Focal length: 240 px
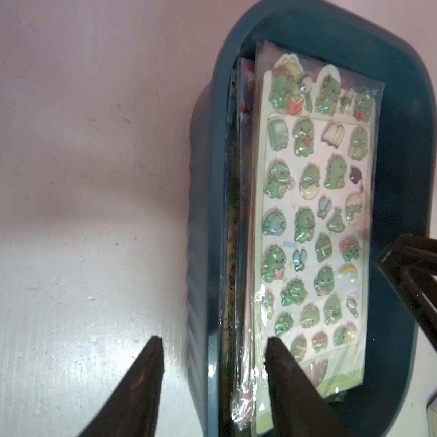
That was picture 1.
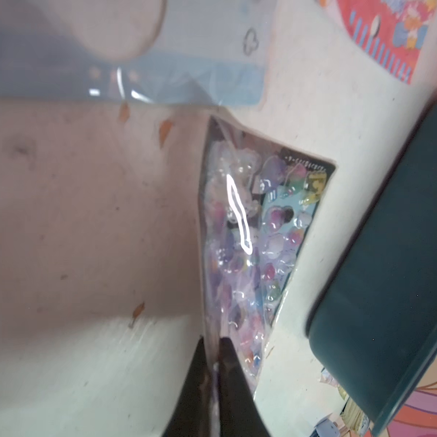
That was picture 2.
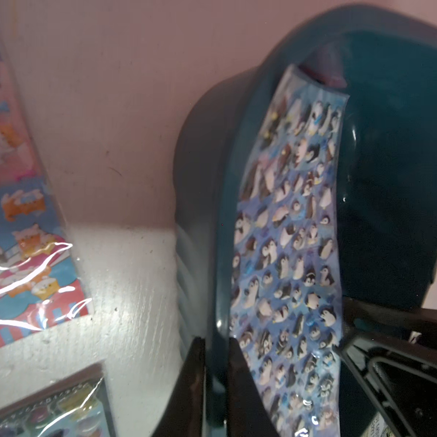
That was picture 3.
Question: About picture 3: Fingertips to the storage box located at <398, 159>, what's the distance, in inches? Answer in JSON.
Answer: {"estimate_in": 5.7}

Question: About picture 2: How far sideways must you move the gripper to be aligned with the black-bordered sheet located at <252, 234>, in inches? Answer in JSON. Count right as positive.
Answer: {"right_in": 0.7}

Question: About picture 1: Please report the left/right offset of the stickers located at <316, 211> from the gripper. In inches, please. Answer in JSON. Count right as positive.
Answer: {"right_in": 2.6}

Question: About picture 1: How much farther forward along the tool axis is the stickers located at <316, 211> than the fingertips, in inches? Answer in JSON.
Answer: {"estimate_in": 3.2}

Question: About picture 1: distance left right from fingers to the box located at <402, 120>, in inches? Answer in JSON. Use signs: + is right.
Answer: {"right_in": 5.3}

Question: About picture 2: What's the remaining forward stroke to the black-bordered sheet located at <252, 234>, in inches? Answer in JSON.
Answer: {"estimate_in": 1.2}

